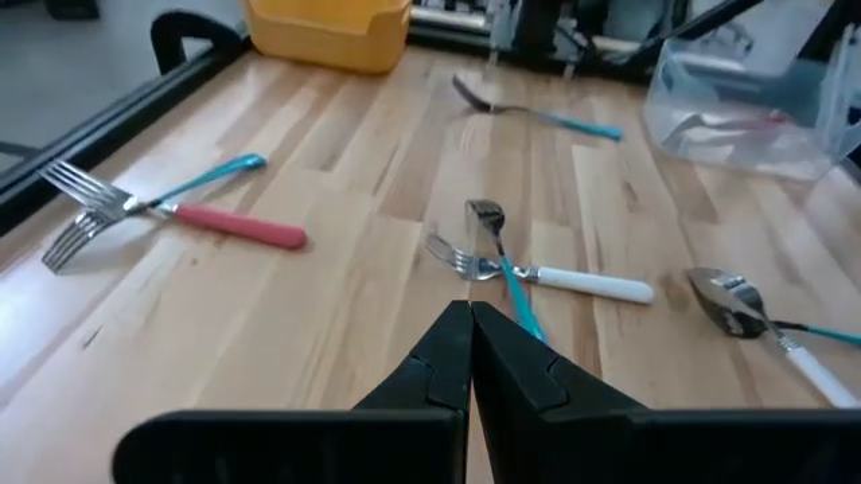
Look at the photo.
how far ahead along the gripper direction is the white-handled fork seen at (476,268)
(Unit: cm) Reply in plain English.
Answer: For the fingertips to be even with the white-handled fork seen at (476,268), the arm must advance 19.9 cm.
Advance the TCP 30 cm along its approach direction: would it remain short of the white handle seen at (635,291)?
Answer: No
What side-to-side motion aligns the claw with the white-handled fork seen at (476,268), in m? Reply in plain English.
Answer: Lining my fingers up with the white-handled fork seen at (476,268) takes a sideways move of 0.021 m right.
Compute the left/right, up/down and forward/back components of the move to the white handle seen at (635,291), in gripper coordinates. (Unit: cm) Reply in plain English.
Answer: In the gripper's own frame, the offset from the fingertips to the white handle seen at (635,291) is 13.4 cm right, 8.1 cm down and 18.6 cm forward.
